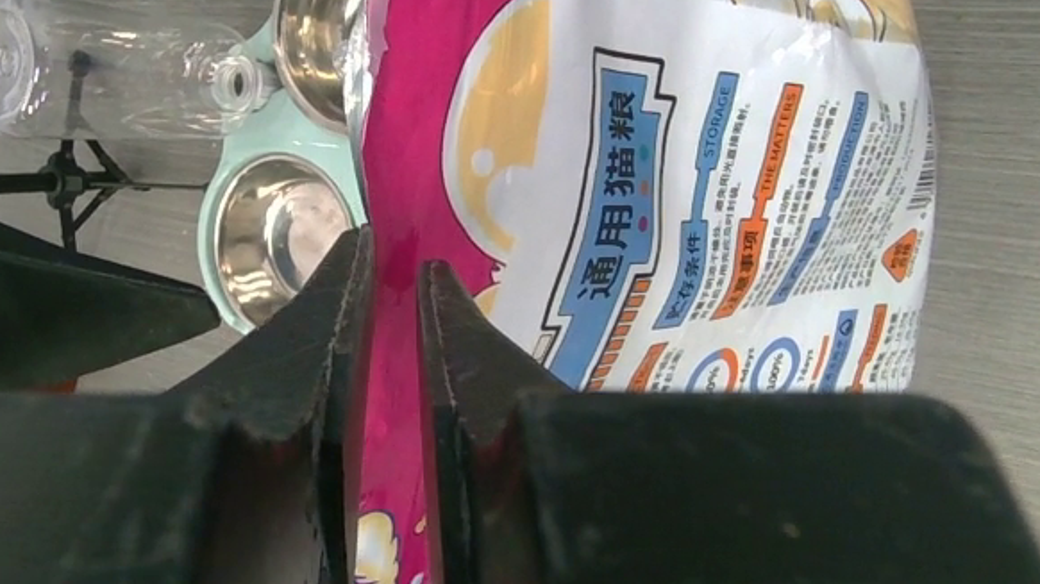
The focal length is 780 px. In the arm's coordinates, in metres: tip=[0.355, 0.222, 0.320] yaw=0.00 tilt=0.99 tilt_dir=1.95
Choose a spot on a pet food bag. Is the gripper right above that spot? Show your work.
Pet food bag: at (647, 143)
Going straight down, the gripper lands at: (684, 218)
Gap right in the picture ≈ 0.035 m (as if seen from straight overhead; perspective puts the point's pixel left of the landing spot)
Gap up in the picture ≈ 0.026 m
Picture right, in the arm's axes = (cos(yaw), sin(yaw)) = (cos(0.00), sin(0.00)) = (1.000, 0.000)
Picture up, in the arm's axes = (-sin(yaw), cos(yaw)) = (0.000, 1.000)
Move = gap right · picture right + gap up · picture up = 0.035 · (1.000, 0.000) + 0.026 · (0.000, 1.000) = (0.035, 0.026) m
Target = tip + move = (0.355, 0.222) + (0.035, 0.026) = (0.390, 0.248) m
Length of the move = √(0.035² + 0.026²) = 0.044 m
Lined up (within 0.02 m)? 0.044 ≥ 0.02, so no
